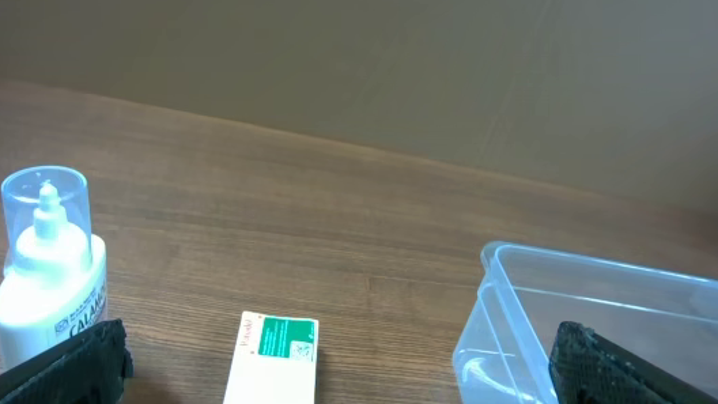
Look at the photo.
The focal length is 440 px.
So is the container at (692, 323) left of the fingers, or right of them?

Right.

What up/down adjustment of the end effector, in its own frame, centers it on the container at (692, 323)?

Down: 16.0cm.

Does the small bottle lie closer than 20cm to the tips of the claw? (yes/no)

Yes.

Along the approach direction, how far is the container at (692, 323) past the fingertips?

17.6cm.

